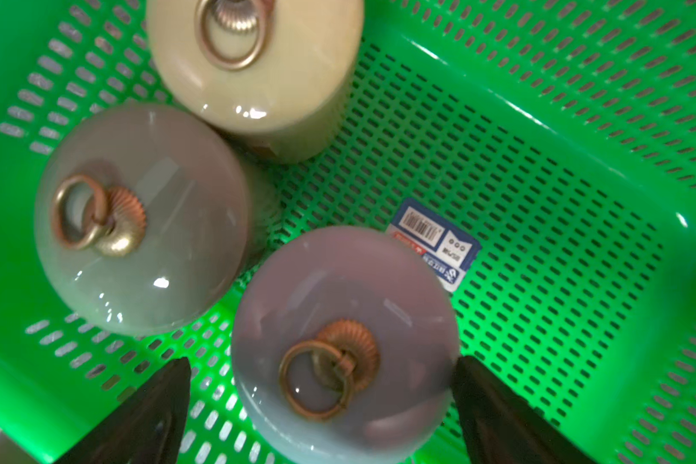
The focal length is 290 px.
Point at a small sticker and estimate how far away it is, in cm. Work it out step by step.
Location: (445, 246)
Endpoints: (393, 218), (468, 269)
Apparent span = sqrt((468 - 393)^2 + (269 - 218)^2) = 91 px
Physical span ≈ 5.5 cm
Distance from the camera = focal length * physical span / apparent span = 290 * 5.5 / 91 = 17.5 cm
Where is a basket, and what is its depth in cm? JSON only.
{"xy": [539, 111], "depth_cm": 17.4}
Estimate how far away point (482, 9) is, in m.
0.148
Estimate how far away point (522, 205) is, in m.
0.181
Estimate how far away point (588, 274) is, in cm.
17.7
